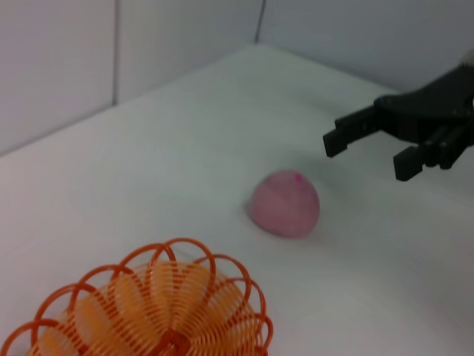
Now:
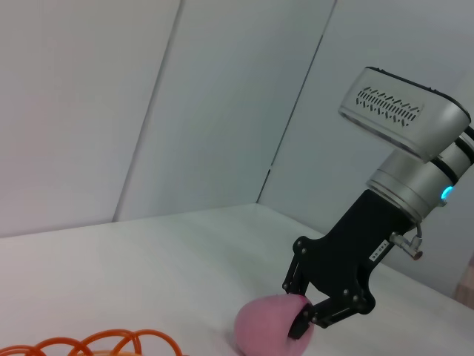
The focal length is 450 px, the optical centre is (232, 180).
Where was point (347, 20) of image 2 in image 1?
out of view
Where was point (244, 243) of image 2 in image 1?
[250, 98]
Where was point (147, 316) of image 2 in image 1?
[171, 206]
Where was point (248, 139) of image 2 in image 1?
out of view
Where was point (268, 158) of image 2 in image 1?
out of view
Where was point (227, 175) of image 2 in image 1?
[220, 21]
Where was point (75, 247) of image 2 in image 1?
[85, 145]
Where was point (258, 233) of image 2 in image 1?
[263, 81]
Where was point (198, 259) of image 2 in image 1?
[208, 129]
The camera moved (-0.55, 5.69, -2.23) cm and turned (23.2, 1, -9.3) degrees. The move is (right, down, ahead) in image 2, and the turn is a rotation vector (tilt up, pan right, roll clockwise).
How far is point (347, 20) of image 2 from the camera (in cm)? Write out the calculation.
Match in image 1: out of view, so can't triangulate
Depth by eye ~ 82.6 cm
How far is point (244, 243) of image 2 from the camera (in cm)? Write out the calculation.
Match in image 1: (250, 98)
Lens distortion: small
Without the rotation = (250, 98) rotated by (-23.2, -1, 9.3) degrees = (240, 285)
Parallax in y = 285 - 243 = 42 px
Pixels from centre = 285 - 180 = 105 px
Depth = (focal length * move down - pixels from centre * move ahead) / parallax = (450 * 5.69 - 105 * (-2.23)) / 42 = (2560.5 - (-234.15)) / 42 = 2794.65 / 42 = 66.5 cm
